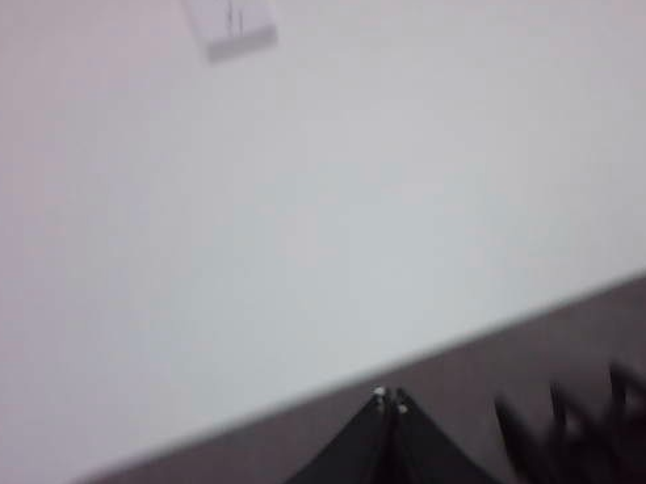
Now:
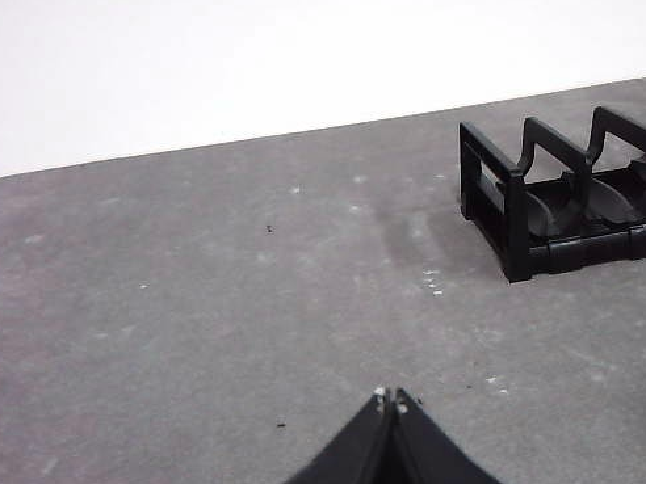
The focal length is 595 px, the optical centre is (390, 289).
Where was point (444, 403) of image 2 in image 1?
out of view
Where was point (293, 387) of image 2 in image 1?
out of view
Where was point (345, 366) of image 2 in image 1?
out of view
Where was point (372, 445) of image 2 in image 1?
on the gripper
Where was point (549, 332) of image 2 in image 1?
out of view
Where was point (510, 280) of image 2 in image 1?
out of view
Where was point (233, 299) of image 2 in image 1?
out of view
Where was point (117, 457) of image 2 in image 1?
out of view
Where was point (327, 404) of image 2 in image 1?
out of view
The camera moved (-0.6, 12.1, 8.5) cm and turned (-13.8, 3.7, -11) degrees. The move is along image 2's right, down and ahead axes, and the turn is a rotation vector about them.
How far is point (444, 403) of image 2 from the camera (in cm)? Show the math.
Same point in image 1: out of view, so can't triangulate
Estimated depth ≈ 31.4 cm
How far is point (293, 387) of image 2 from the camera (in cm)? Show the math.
Same point in image 1: out of view, so can't triangulate
Estimated depth ≈ 33.4 cm
